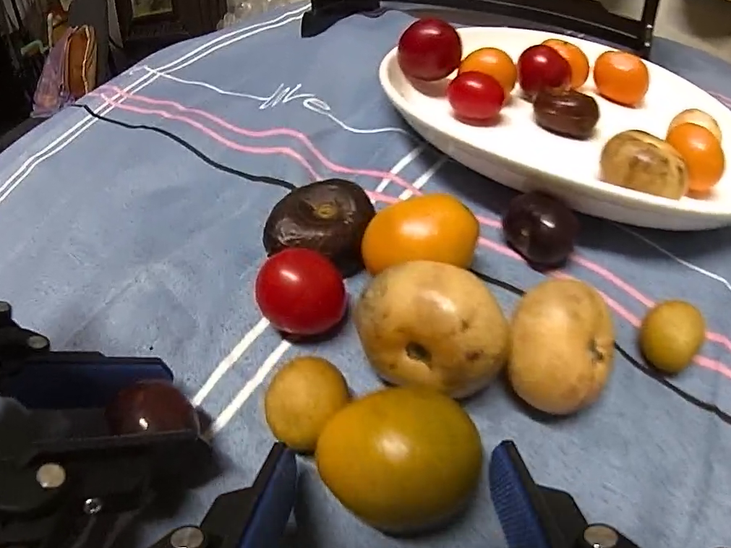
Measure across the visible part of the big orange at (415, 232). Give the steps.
Actual span ≈ 4.0 cm
Endpoints: (363, 236), (478, 228)
Apparent span = √((478 - 363)² + (236 - 228)²) = 115 px
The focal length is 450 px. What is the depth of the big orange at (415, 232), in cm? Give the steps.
Depth = focal length × actual span / apparent span = 450 × 4.0 / 115 = 15.7 cm
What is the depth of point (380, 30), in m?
0.360
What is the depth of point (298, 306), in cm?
14.3
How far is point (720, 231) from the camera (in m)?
0.189
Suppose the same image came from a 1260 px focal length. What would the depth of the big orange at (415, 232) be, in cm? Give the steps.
Depth = focal length × actual span / apparent span = 1260 × 4.0 / 115 = 43.8 cm
